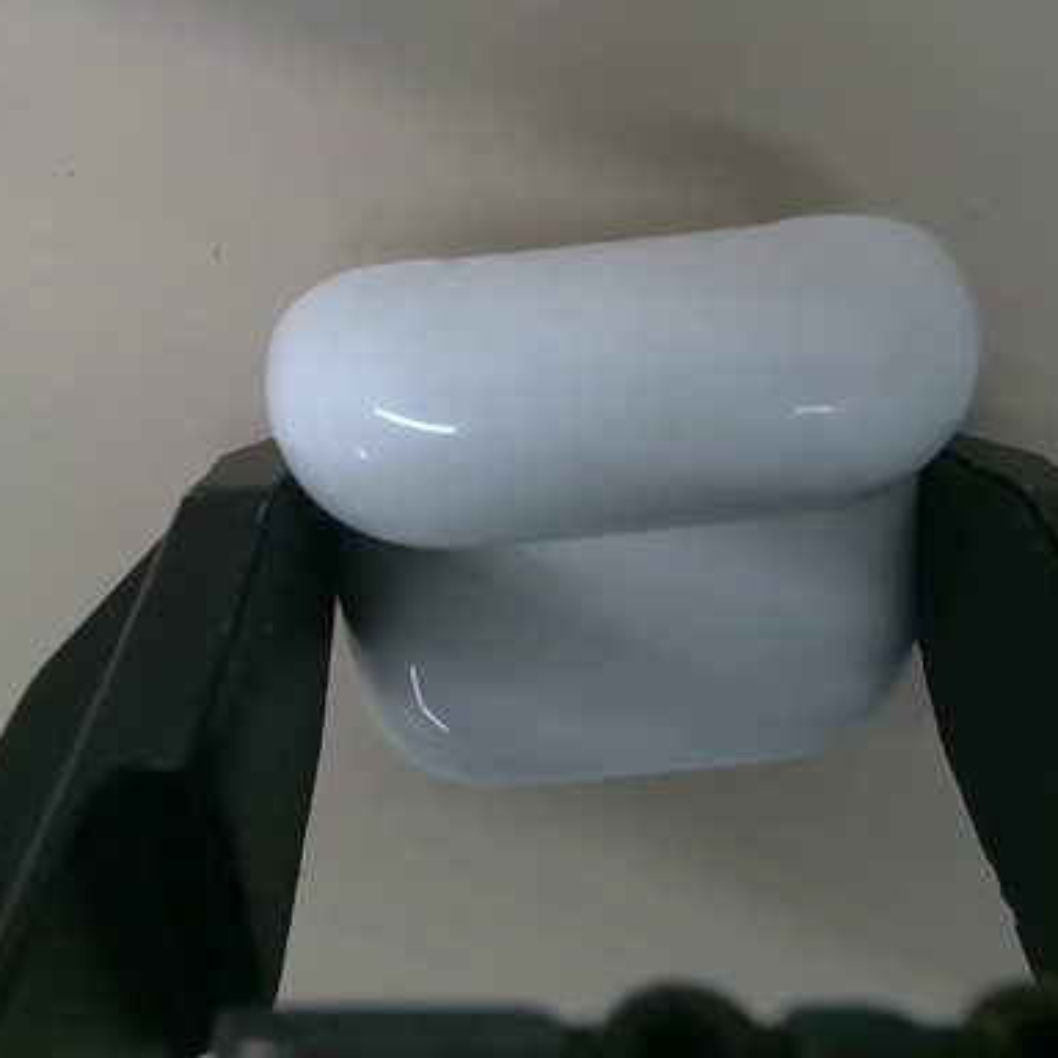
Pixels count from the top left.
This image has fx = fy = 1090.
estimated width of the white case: 0.045 m
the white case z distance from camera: 0.077 m
